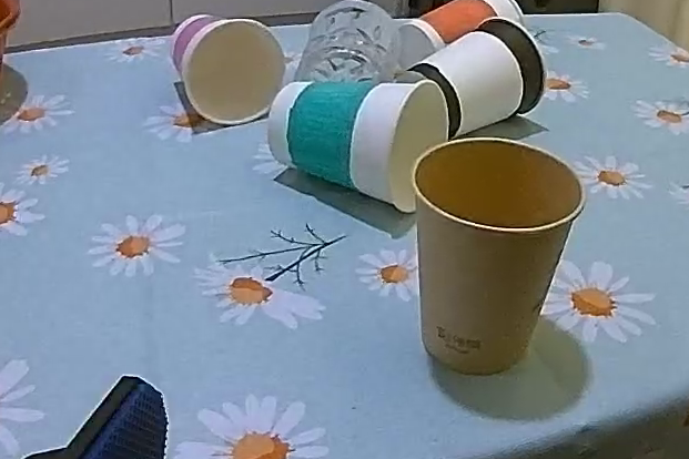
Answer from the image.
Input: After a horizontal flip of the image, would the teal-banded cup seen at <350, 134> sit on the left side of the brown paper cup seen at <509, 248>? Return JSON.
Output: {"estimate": "no"}
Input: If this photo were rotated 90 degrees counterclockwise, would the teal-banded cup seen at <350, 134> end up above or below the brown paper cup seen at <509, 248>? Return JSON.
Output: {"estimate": "below"}
